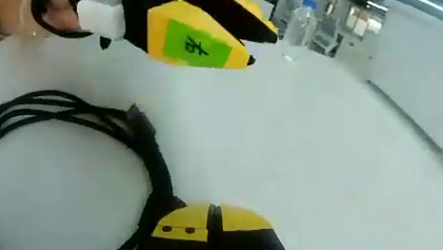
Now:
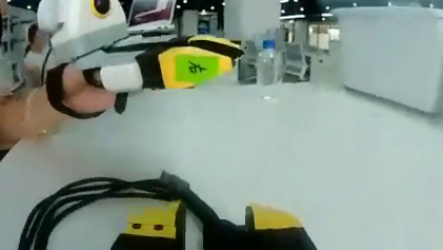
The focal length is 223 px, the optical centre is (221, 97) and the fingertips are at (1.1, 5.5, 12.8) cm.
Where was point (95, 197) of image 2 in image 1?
[49, 116]
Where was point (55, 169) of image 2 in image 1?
[28, 74]
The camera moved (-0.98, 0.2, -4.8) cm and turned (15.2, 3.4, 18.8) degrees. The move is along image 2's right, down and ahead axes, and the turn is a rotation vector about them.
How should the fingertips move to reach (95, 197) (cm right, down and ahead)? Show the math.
Match in image 1: (49, 116)
Lens distortion: too large to triangulate
Depth ≈ 15.6 cm
Right of the camera ≈ -10.9 cm
Down from the camera ≈ 8.6 cm
From the fingertips = (right, down, depth) - fingertips = (-10.9, 8.6, 15.6) - (1.1, 5.5, 12.8) = (-12.0, 3.1, 2.8) cm
Between the fingers? no
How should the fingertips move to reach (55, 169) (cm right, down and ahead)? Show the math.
Match in image 1: (28, 74)
Lens distortion: too large to triangulate
Depth ≈ 19.4 cm
Right of the camera ≈ -19.1 cm
Down from the camera ≈ 8.2 cm
From the fingertips = (right, down, depth) - fingertips = (-19.1, 8.2, 19.4) - (1.1, 5.5, 12.8) = (-20.2, 2.7, 6.6) cm
Between the fingers? no
